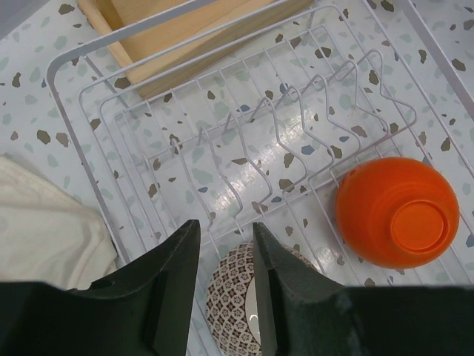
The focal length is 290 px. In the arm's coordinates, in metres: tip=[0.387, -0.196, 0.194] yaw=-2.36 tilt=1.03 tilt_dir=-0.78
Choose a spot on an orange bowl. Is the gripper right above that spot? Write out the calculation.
Orange bowl: pixel (397, 208)
Spot straight below the gripper: (234, 231)
Gap right in the picture ~ 0.139 m
Gap up in the picture ~ 0.020 m
Picture right, in the arm's axes = (cos(yaw), sin(yaw)) = (cos(-2.36), sin(-2.36)) = (-0.710, -0.704)
Picture up, in the arm's axes = (-sin(yaw), cos(yaw)) = (0.704, -0.710)
Move = gap right * picture right + gap up * picture up = 0.139 * (-0.710, -0.704) + 0.020 * (0.704, -0.710) = (-0.085, -0.112) m
New position = tip + move = (0.387, -0.196) + (-0.085, -0.112) = (0.302, -0.308) m
Distance to move = sqrt((-0.085)**2 + (-0.112)**2) = 0.141 m
Lined up (within 0.02 m)? 0.141 >= 0.02, so no
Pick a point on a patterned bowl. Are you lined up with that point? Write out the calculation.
Patterned bowl: pixel (231, 304)
Spot straight below the gripper: (234, 231)
Gap right in the picture ~ 0.000 m
Gap up in the picture ~ -0.058 m
Picture right, in the arm's axes = (cos(yaw), sin(yaw)) = (cos(-2.36), sin(-2.36)) = (-0.710, -0.704)
Picture up, in the arm's axes = (-sin(yaw), cos(yaw)) = (0.704, -0.710)
Move = gap right * picture right + gap up * picture up = 0.000 * (-0.710, -0.704) + (-0.058) * (0.704, -0.710) = (-0.041, 0.041) m
New position = tip + move = (0.387, -0.196) + (-0.041, 0.041) = (0.346, -0.155) m
Distance to move = sqrt((-0.041)**2 + 0.041**2) = 0.058 m
Lined up (within 0.02 m)? 0.058 >= 0.02, so no
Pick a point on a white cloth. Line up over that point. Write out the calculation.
White cloth: pixel (55, 241)
Spot straight below the gripper: (234, 231)
Gap right in the picture ~ -0.180 m
Gap up in the picture ~ -0.011 m
Picture right, in the arm's axes = (cos(yaw), sin(yaw)) = (cos(-2.36), sin(-2.36)) = (-0.710, -0.704)
Picture up, in the arm's axes = (-sin(yaw), cos(yaw)) = (0.704, -0.710)
Move = gap right * picture right + gap up * picture up = -0.180 * (-0.710, -0.704) + (-0.011) * (0.704, -0.710) = (0.120, 0.135) m
New position = tip + move = (0.387, -0.196) + (0.120, 0.135) = (0.507, -0.061) m
Distance to move = sqrt(0.120**2 + 0.135**2) = 0.181 m
Lined up to begin with (within 0.02 m)? 0.181 >= 0.02, so no
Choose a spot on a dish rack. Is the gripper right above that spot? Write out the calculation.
Dish rack: pixel (255, 140)
Spot straight below the gripper: (234, 231)
Gap right in the picture ~ 0.024 m
Gap up in the picture ~ 0.107 m
Picture right, in the arm's axes = (cos(yaw), sin(yaw)) = (cos(-2.36), sin(-2.36)) = (-0.710, -0.704)
Picture up, in the arm's axes = (-sin(yaw), cos(yaw)) = (0.704, -0.710)
Move = gap right * picture right + gap up * picture up = 0.024 * (-0.710, -0.704) + 0.107 * (0.704, -0.710) = (0.058, -0.093) m
New position = tip + move = (0.387, -0.196) + (0.058, -0.093) = (0.445, -0.289) m
Distance to move = sqrt(0.058**2 + (-0.093)**2) = 0.110 m
Lined up (within 0.02 m)? 0.110 >= 0.02, so no
